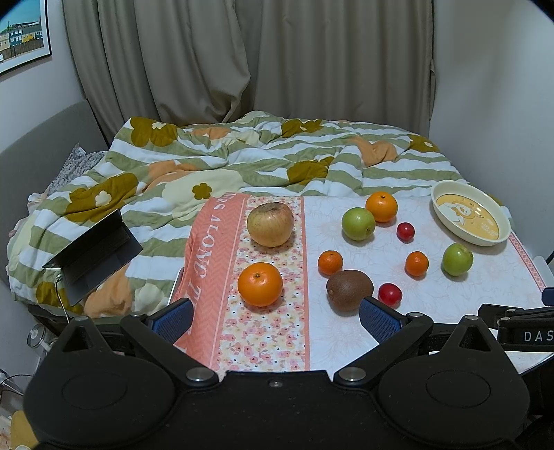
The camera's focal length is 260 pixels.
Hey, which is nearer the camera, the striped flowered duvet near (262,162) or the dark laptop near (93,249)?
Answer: The dark laptop is the nearer one.
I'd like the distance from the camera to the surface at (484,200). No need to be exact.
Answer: I'd say 45 cm.
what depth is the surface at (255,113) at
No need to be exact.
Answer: Somewhere near 134 cm.
